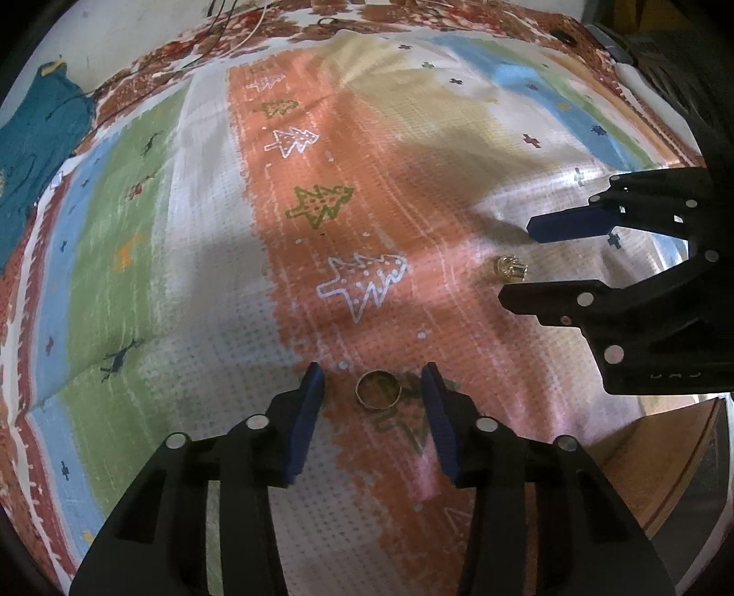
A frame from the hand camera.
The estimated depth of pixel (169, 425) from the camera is ten centimetres.
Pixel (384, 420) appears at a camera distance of eleven centimetres.
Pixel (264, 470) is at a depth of six centimetres.
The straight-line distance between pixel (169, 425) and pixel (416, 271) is fourteen centimetres.
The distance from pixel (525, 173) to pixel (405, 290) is thirteen centimetres.
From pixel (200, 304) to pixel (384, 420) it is eleven centimetres.
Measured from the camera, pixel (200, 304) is twelve centimetres away.
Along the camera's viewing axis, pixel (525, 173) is sixteen centimetres out.
